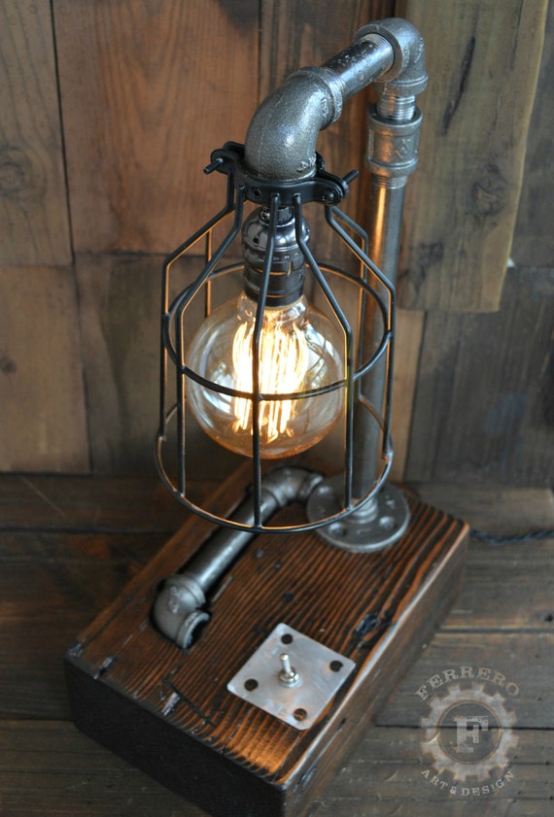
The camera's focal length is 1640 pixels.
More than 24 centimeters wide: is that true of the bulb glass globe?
No
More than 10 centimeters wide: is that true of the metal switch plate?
No
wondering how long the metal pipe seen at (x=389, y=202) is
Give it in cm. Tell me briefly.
About 32.7 centimeters, I think.
